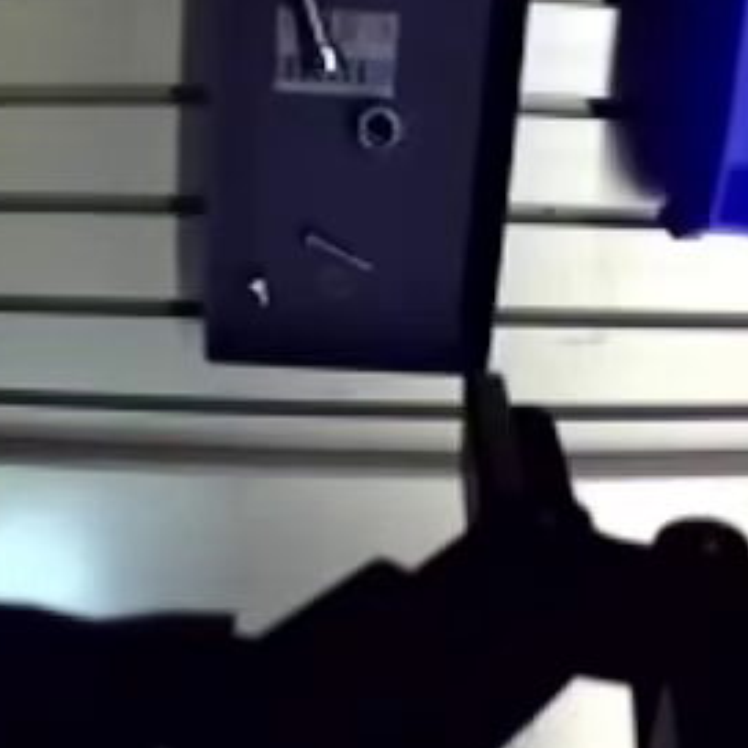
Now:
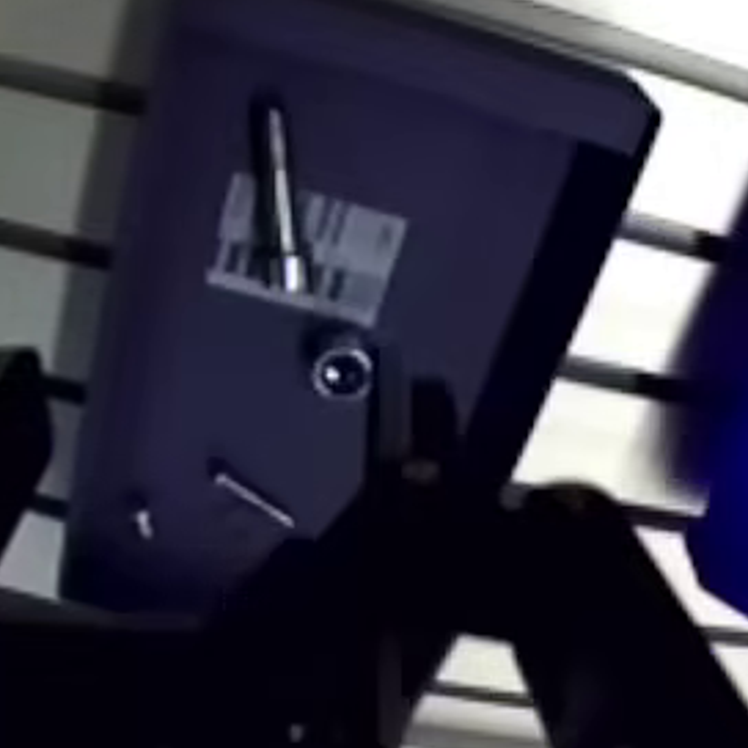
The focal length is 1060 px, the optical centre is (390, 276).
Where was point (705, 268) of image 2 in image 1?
[612, 13]
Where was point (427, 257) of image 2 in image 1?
[416, 36]
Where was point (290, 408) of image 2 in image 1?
[348, 168]
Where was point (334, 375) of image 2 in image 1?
[374, 135]
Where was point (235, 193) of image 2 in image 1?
[281, 22]
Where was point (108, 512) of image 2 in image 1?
[234, 296]
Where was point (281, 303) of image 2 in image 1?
[328, 93]
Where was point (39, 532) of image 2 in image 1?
[183, 330]
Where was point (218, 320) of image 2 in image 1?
[286, 116]
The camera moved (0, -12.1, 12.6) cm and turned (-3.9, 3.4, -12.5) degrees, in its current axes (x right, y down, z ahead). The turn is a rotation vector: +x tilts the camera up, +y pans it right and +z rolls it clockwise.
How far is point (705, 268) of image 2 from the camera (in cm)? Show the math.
In image 1: (612, 13)
Lens distortion: too large to triangulate
Depth ≈ 31.0 cm
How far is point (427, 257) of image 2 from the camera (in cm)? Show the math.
In image 1: (416, 36)
Lens distortion: small
Without the rotation = (416, 36) rotated by (3.9, -3.4, 12.5) degrees = (414, -36)
Disparity in y = -36 − 257 = -293 px
Pixels from centre = -36 − 276 = -312 px
Depth = (focal length × move down − pixels from centre × move ahead) ÷ disparity = (1060 × (-12.1) − (-312) × 12.6) ÷ (-293) = (-12826 − (-3931.2)) ÷ (-293) = -8894.8 ÷ (-293) = 30.4 cm
